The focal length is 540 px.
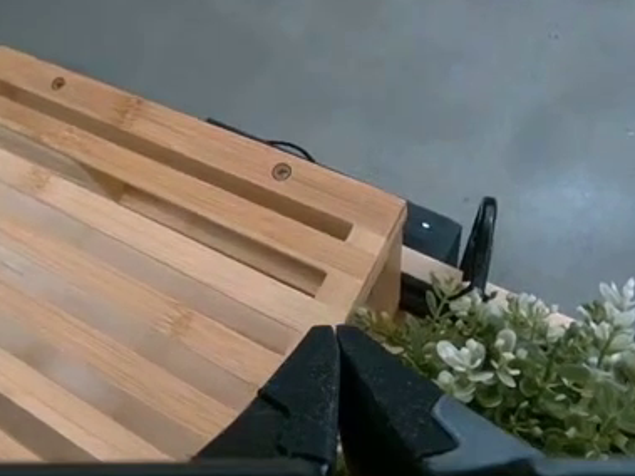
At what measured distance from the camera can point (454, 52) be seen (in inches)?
60.18

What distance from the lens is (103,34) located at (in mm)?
1751

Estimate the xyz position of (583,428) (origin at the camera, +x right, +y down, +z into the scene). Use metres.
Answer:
(0.075, 0.054, 0.156)

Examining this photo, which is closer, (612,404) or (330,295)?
(612,404)

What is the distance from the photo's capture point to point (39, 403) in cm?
21.7

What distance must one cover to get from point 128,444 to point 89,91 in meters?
0.182

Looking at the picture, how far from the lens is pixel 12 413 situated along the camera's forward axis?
0.222 m

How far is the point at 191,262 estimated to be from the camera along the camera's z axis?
0.234 meters

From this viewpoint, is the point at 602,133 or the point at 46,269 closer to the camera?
the point at 46,269

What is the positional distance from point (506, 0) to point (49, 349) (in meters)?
1.662

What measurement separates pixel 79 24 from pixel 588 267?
1693 mm

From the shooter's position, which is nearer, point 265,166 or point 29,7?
point 265,166

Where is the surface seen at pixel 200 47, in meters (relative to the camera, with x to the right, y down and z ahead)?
(-0.363, -0.585, 1.668)

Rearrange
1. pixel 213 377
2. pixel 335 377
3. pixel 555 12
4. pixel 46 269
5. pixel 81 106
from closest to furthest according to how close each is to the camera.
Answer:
pixel 335 377 < pixel 213 377 < pixel 46 269 < pixel 81 106 < pixel 555 12

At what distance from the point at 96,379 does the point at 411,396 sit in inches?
7.44

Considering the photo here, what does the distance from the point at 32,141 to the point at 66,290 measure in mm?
95

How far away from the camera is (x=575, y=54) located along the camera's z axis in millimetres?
1475

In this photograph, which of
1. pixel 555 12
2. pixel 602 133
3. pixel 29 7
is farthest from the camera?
pixel 29 7

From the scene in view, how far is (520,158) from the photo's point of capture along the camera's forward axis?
136.9 centimetres

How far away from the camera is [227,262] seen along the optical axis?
232 millimetres

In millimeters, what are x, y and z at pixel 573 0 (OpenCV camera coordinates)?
(706, -655, 1549)

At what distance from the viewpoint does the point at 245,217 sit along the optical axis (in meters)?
0.240

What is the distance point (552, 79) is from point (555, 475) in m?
1.594
